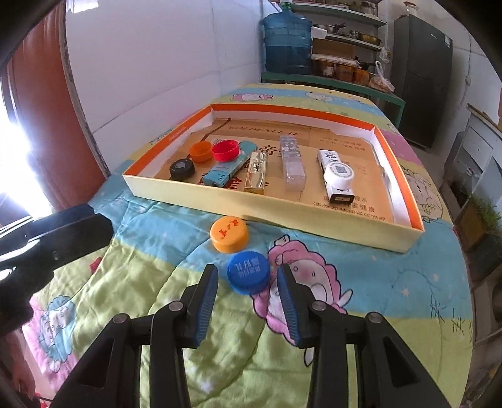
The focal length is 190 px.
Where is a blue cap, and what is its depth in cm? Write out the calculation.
Location: (248, 269)
Edges: (226, 272), (269, 272)
Apparent span = 269 − 226 = 43 px
Physical span ≈ 2.9 cm
Depth = focal length × physical span ÷ apparent span = 190 × 2.9 ÷ 43 = 12.8 cm
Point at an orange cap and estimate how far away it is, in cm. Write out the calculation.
Location: (229, 235)
Edges: (210, 234), (248, 234)
Apparent span = 248 − 210 = 38 px
Physical span ≈ 3.0 cm
Depth = focal length × physical span ÷ apparent span = 190 × 3.0 ÷ 38 = 15.0 cm
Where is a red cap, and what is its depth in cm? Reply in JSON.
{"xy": [225, 150], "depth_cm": 20.9}
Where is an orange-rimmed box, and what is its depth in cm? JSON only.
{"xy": [398, 235], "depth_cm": 12.0}
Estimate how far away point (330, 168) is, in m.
0.17
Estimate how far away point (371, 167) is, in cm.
21.1
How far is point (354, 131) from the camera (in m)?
0.26
